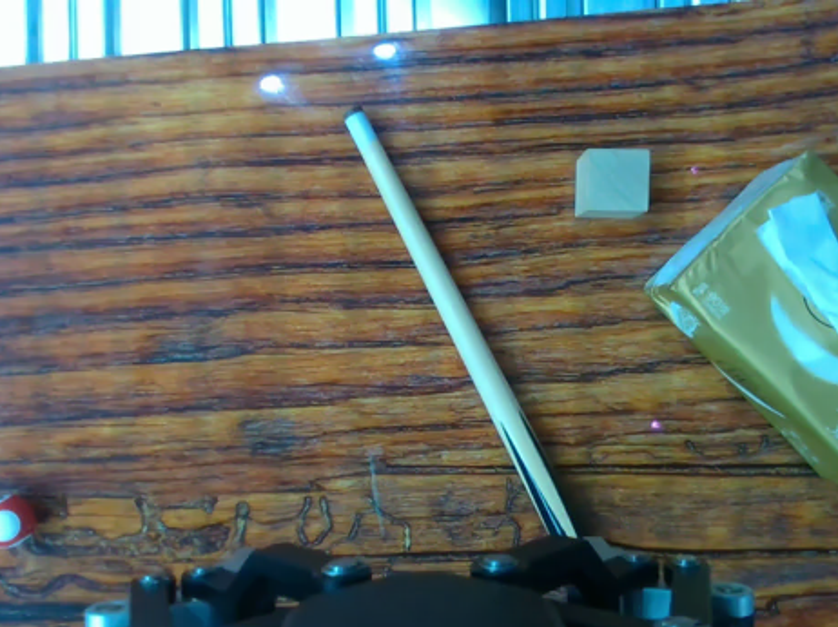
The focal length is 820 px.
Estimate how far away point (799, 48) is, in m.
0.428
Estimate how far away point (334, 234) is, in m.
0.422
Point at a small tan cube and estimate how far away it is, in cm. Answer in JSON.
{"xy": [613, 171], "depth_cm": 39.4}
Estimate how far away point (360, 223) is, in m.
0.423
